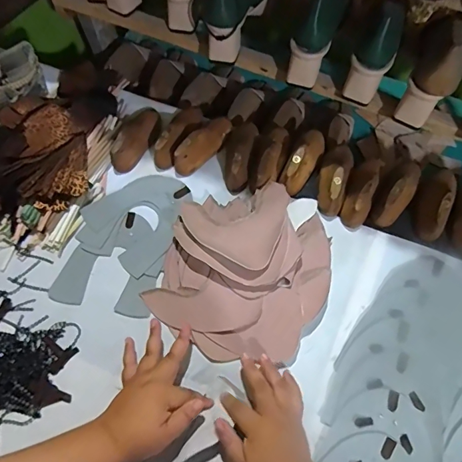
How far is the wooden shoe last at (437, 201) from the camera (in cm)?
63.7
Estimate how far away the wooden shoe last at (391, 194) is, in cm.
65.3
